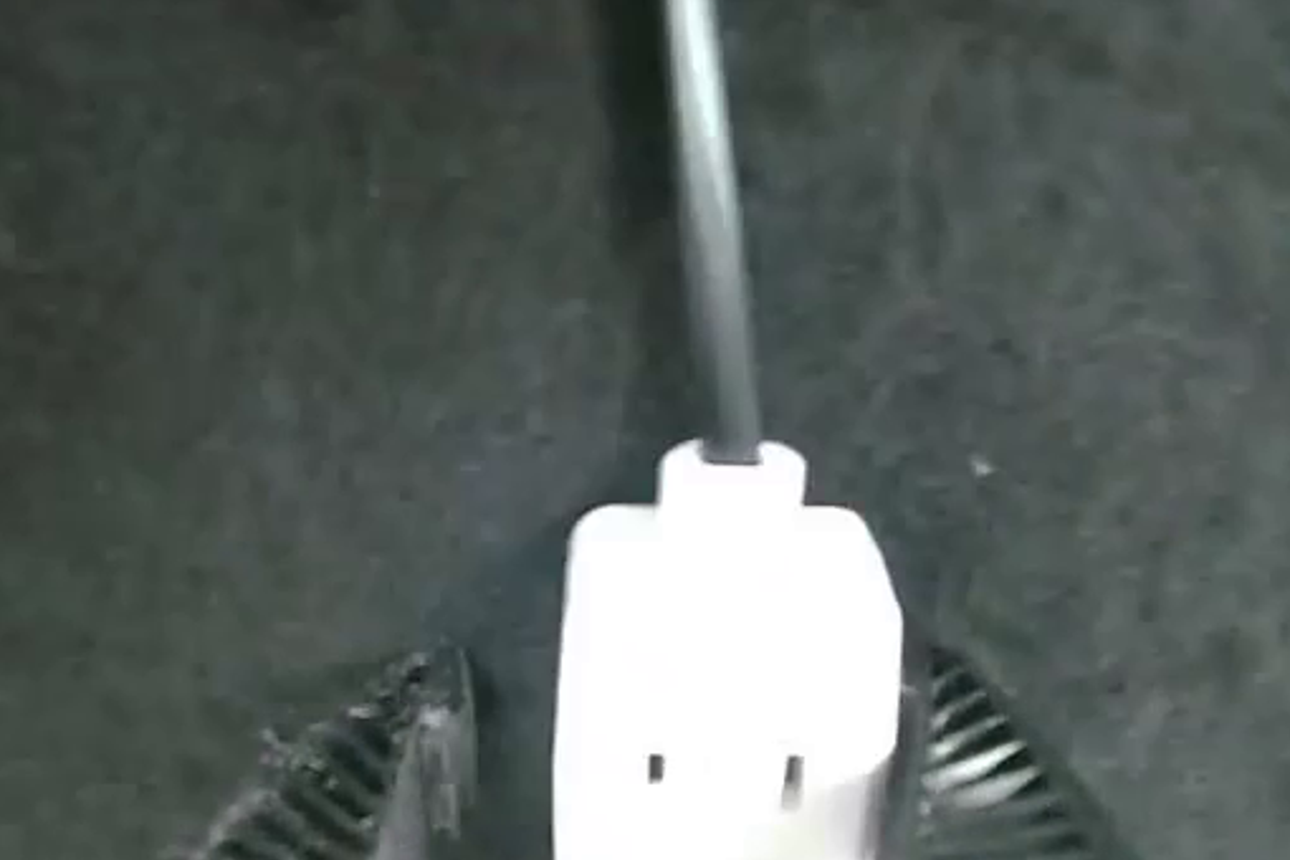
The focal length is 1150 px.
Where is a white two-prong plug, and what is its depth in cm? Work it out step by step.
Pixel: (729, 648)
Edge pixels: (555, 788), (876, 805)
Size in the image = sqrt((876 - 555)^2 + (805 - 788)^2) = 321 px
Actual size ≈ 2.7 cm
Depth = focal length * actual size / size in the image = 1150 * 2.7 / 321 = 9.7 cm
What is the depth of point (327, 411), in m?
0.104
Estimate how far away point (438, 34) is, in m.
0.090
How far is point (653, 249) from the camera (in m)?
0.097
